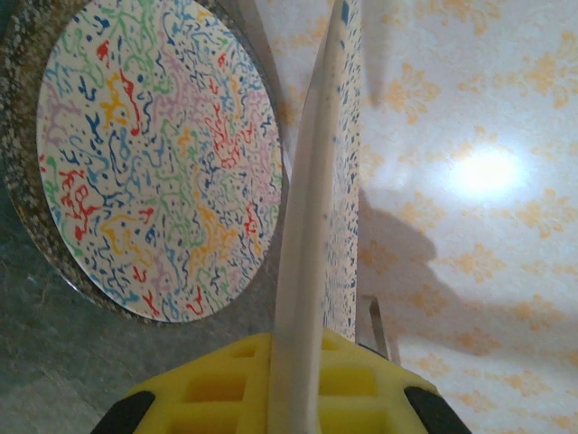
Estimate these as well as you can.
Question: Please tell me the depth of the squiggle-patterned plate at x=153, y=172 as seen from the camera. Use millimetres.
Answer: The camera is 255 mm from the squiggle-patterned plate at x=153, y=172.

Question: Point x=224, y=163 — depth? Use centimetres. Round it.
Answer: Close to 32 cm.

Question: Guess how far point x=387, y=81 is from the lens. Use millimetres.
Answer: Around 355 mm.

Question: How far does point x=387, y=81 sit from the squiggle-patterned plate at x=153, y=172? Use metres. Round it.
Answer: About 0.24 m, straight-line.

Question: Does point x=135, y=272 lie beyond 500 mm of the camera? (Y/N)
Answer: N

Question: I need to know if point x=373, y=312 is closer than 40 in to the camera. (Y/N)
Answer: Y

